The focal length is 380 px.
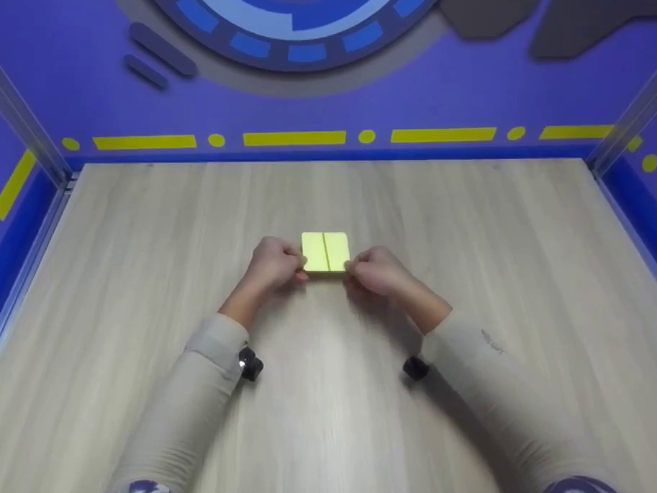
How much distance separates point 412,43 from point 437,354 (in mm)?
521

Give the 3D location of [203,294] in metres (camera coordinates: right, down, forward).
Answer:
(-0.218, 0.085, 0.650)

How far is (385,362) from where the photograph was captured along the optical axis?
60.7 centimetres

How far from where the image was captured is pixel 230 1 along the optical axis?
58.7 cm

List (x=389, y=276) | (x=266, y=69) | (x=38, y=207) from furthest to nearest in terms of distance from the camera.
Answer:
1. (x=38, y=207)
2. (x=266, y=69)
3. (x=389, y=276)

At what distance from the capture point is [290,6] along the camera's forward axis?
60.4cm

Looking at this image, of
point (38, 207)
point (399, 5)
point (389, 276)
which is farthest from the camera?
point (38, 207)

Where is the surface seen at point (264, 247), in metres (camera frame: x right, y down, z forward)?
(-0.098, 0.002, 0.580)

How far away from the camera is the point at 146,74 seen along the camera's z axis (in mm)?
666

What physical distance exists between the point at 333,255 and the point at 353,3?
407 millimetres

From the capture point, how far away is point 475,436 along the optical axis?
1.809 ft

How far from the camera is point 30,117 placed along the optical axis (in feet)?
2.29

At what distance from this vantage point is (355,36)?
650mm

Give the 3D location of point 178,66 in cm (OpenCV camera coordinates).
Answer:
(-26.8, -32.3, 65.8)

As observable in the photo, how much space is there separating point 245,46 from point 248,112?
0.14 metres

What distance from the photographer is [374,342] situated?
0.62 m

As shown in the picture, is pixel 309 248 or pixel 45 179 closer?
pixel 309 248

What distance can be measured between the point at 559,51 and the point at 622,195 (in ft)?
1.20

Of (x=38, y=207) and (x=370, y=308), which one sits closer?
(x=370, y=308)

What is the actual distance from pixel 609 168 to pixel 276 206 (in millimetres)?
733

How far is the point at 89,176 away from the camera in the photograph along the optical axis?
793 mm

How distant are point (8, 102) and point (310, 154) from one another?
1.922 feet
